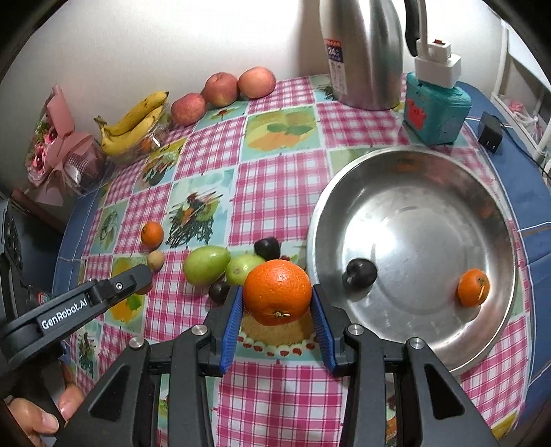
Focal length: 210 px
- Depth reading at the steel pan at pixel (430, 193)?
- 19.1 cm.
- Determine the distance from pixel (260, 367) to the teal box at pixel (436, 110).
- 34.6 cm.
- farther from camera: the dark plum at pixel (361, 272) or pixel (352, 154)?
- Pixel (352, 154).
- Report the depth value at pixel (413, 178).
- 19.8 cm.
